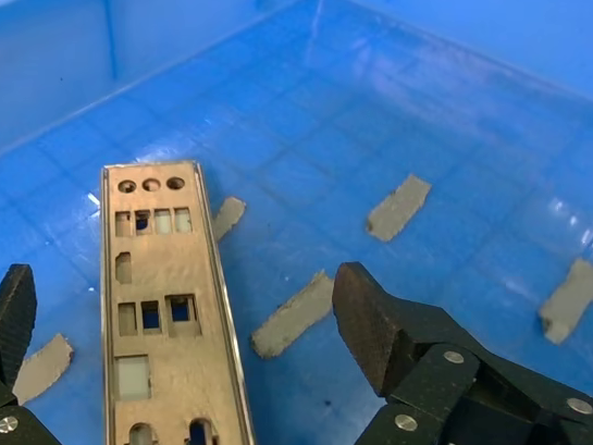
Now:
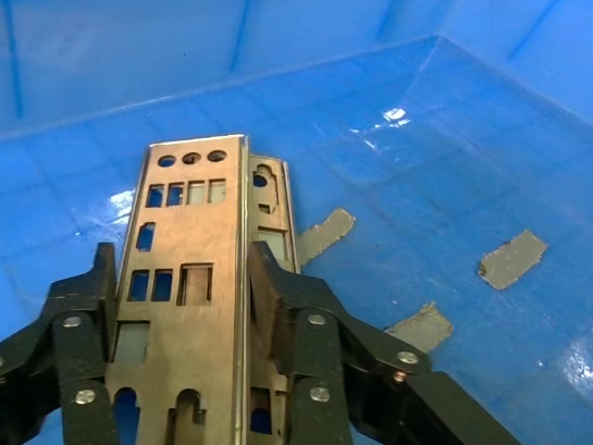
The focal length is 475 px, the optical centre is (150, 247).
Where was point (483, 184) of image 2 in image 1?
[369, 137]
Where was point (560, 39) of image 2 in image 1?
out of view
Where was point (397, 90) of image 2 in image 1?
[284, 59]
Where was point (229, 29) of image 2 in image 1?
[99, 45]
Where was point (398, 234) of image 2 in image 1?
[289, 208]
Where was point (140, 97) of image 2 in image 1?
[32, 128]
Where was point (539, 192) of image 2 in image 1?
[422, 133]
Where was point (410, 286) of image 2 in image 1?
[301, 258]
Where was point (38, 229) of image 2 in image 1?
out of view
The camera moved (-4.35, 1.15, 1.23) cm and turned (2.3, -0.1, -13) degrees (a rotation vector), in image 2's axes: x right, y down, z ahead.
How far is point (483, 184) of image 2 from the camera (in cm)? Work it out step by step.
Same point in image 1: (369, 137)
Lens distortion: small
Without the rotation = (369, 137) rotated by (-2.3, 0.1, 13) degrees = (386, 208)
Parallax in x = 386 − 483 = -97 px
Pixels from centre = 386 − 150 = 236 px
Depth = (focal length × move right − pixels from centre × move ahead) / parallax = (475 × (-4.35) − 236 × 1.23) / (-97) = (-2066.25 − 290.28) / (-97) = -2356.53 / (-97) = 24.3 cm
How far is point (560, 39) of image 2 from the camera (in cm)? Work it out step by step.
Same point in image 1: out of view, so can't triangulate
Depth ≈ 28.2 cm
